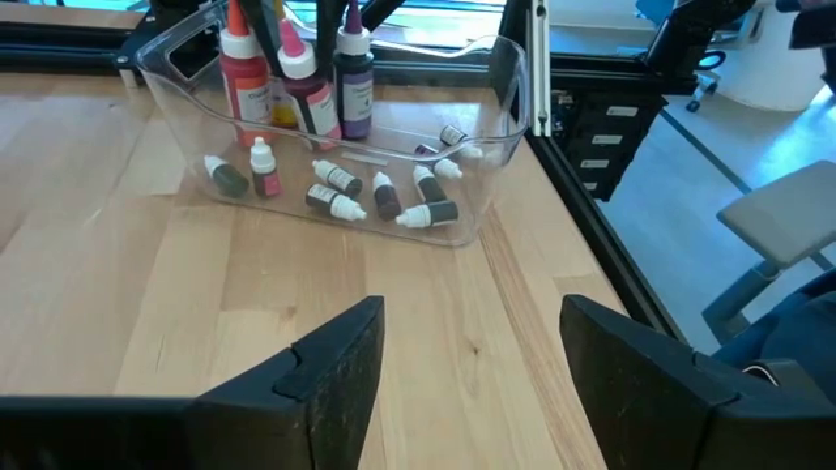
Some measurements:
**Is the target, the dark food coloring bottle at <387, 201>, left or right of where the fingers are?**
left

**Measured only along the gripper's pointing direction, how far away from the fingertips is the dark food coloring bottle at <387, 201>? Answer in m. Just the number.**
0.212

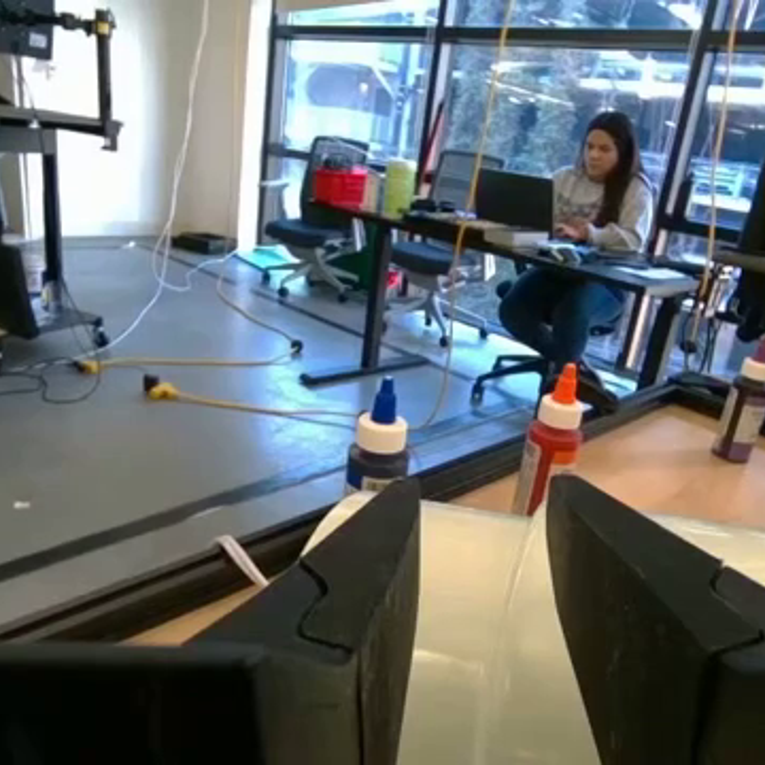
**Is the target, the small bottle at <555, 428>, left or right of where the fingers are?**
right

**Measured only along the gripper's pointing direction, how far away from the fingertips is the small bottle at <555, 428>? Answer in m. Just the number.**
0.302

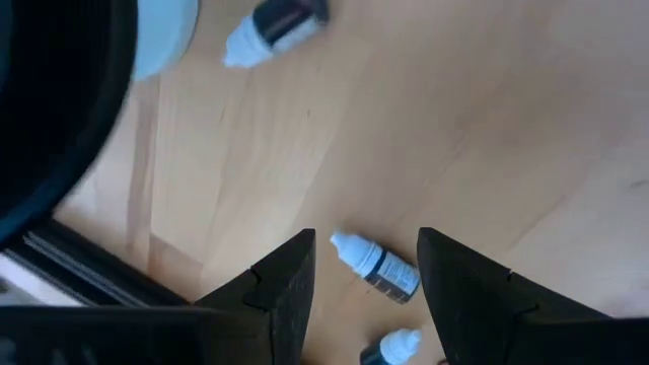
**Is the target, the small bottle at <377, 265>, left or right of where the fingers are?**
right

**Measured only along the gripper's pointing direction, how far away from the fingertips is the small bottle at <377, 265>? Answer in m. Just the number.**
0.039

